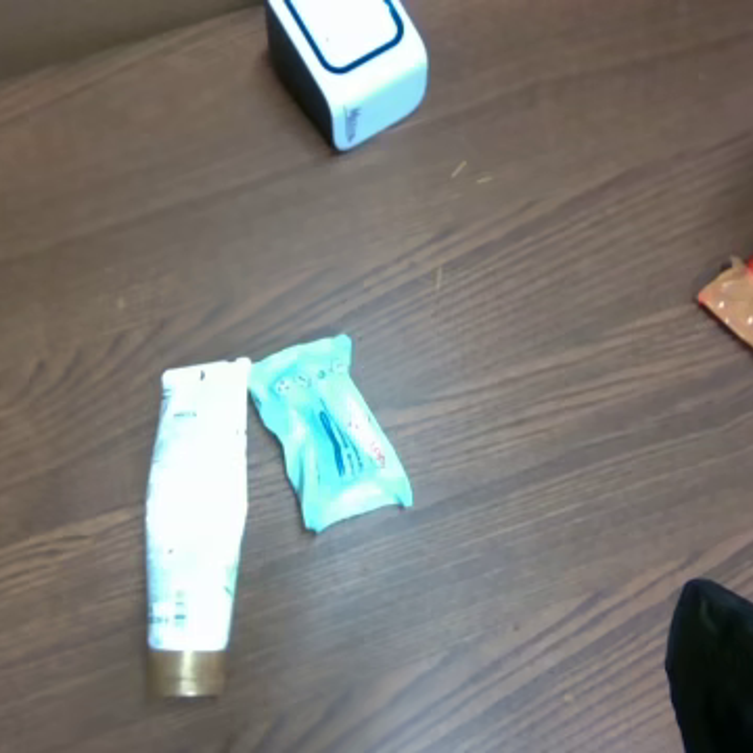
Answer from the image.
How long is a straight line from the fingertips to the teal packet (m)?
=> The fingertips are 0.361 m from the teal packet.
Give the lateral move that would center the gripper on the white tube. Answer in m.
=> For the white tube: 0.067 m to the left.
